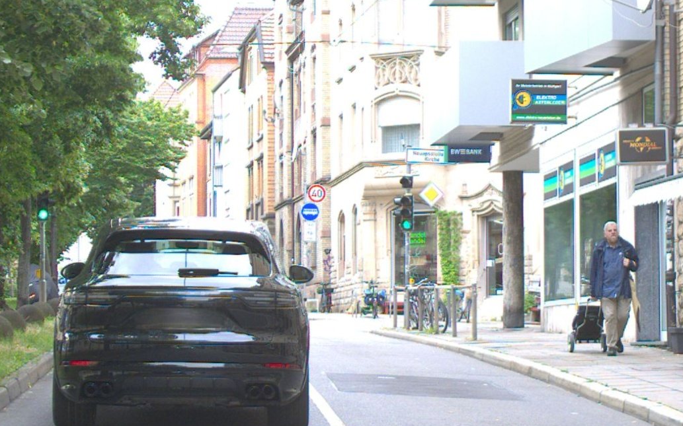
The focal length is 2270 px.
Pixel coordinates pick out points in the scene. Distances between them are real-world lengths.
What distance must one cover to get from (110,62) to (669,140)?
26.9ft

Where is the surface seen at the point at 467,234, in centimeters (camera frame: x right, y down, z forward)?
(401, 69, 7216)

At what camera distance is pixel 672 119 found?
33.6 metres

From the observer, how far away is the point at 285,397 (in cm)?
1646

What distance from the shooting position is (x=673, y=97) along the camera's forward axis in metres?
33.6

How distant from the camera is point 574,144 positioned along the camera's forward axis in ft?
134

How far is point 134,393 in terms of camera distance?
16.4 meters

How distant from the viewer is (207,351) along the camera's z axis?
53.2 ft

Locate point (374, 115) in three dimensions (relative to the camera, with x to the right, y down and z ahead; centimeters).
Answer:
(111, -326, 7670)

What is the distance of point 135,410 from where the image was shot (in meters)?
17.0

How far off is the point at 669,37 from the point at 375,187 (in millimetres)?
44385

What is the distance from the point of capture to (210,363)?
1621 centimetres

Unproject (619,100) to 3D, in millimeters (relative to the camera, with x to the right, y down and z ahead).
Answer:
(4530, -1833, 37106)

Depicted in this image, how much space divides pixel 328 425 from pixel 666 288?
52.9 ft

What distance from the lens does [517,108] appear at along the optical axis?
43.1 metres

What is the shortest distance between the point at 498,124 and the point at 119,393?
27.3 meters

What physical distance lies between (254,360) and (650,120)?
1924cm

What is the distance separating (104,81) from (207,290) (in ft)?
57.0
